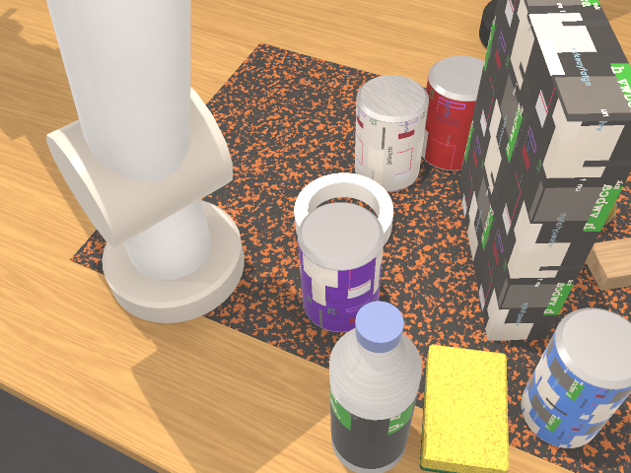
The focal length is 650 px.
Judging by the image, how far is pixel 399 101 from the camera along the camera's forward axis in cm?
65.3

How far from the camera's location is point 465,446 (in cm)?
51.3

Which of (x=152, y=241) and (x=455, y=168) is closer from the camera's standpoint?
(x=152, y=241)

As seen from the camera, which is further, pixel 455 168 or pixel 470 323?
pixel 455 168

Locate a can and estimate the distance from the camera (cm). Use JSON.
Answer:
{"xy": [390, 130], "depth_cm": 64.8}

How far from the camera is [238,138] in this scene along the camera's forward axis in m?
0.786

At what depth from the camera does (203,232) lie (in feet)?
1.995

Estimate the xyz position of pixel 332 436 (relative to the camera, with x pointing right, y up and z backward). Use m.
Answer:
(0.014, -0.162, -0.524)

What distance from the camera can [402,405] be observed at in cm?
43.5

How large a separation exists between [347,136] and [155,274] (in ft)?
0.989

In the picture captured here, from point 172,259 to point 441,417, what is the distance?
27.4 centimetres

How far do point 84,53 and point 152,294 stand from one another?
289mm

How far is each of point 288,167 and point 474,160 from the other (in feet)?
0.722

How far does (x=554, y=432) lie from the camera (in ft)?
1.706

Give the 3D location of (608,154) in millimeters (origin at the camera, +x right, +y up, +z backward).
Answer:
(189, 53, -413)

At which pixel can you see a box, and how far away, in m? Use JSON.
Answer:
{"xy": [545, 157], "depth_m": 0.432}

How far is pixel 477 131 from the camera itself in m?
0.629

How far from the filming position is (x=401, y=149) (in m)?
0.669

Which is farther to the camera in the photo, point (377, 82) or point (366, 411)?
point (377, 82)
